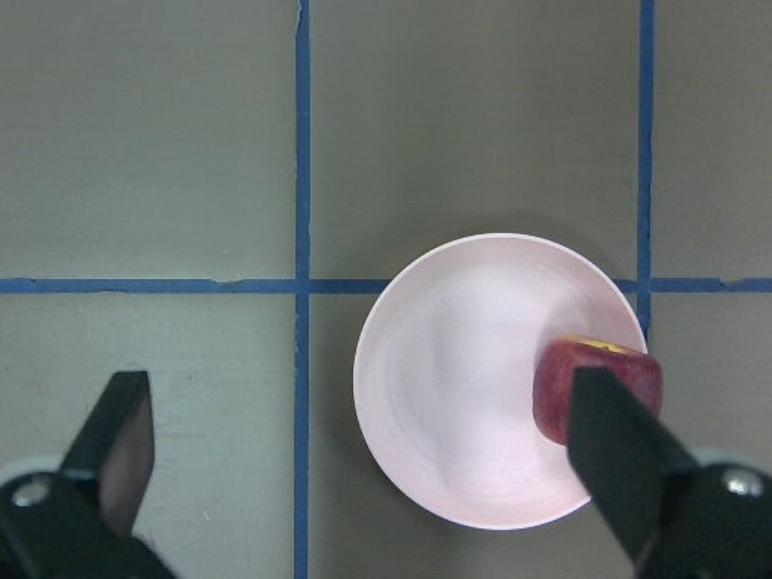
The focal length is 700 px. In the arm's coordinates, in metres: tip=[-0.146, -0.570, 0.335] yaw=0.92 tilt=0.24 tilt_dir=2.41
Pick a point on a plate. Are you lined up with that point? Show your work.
Plate: at (456, 330)
Spot straight below the gripper: (328, 290)
Offset right in the picture ≈ 0.088 m
Offset up in the picture ≈ -0.028 m
Picture right, in the arm's axes = (cos(yaw), sin(yaw)) = (cos(0.92), sin(0.92)) = (0.606, 0.796)
Picture up, in the arm's axes = (-sin(yaw), cos(yaw)) = (-0.796, 0.606)
Move = offset right * picture right + offset up * picture up = 0.088 * (0.606, 0.796) + (-0.028) * (-0.796, 0.606) = (0.076, 0.053) m
Goal = tip + move = (-0.146, -0.570) + (0.076, 0.053) = (-0.070, -0.517) m
Length of the move = sqrt(0.076^2 + 0.053^2) = 0.093 m
Lined up (within 0.02 m)? 0.093 >= 0.02, so no
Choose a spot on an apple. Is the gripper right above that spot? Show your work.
Apple: at (569, 352)
Spot straight below the gripper: (328, 290)
Offset right in the picture ≈ 0.147 m
Offset up in the picture ≈ -0.036 m
Picture right, in the arm's axes = (cos(yaw), sin(yaw)) = (cos(0.92), sin(0.92)) = (0.606, 0.796)
Picture up, in the arm's axes = (-sin(yaw), cos(yaw)) = (-0.796, 0.606)
Move = offset right * picture right + offset up * picture up = 0.147 * (0.606, 0.796) + (-0.036) * (-0.796, 0.606) = (0.118, 0.095) m
Goal = tip + move = (-0.146, -0.570) + (0.118, 0.095) = (-0.028, -0.475) m
Length of the move = sqrt(0.118^2 + 0.095^2) = 0.151 m
Lined up (within 0.02 m)? 0.151 >= 0.02, so no
